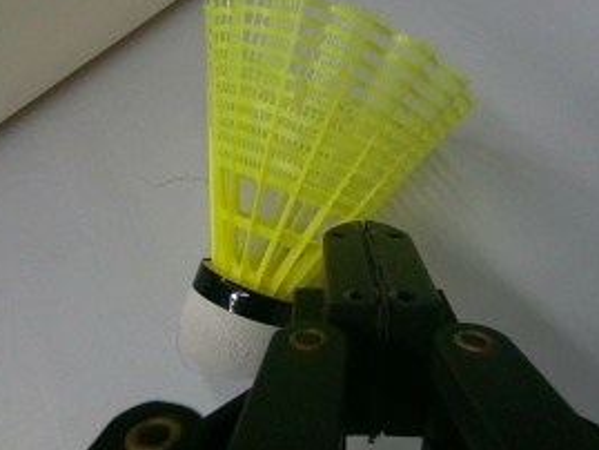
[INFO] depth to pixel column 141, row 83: 7 in.
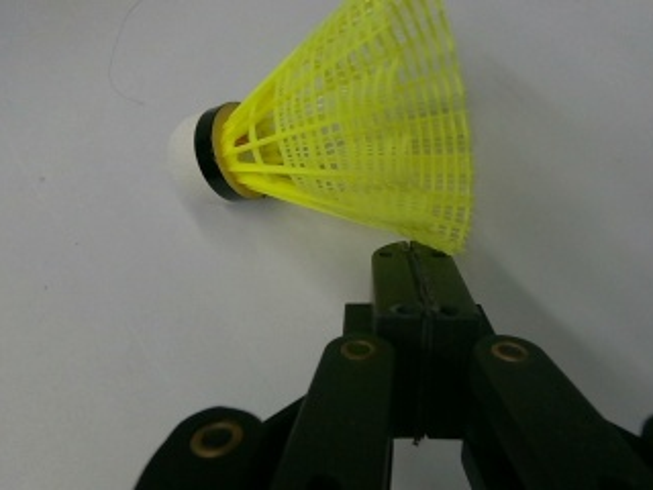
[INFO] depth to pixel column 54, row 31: 7 in.
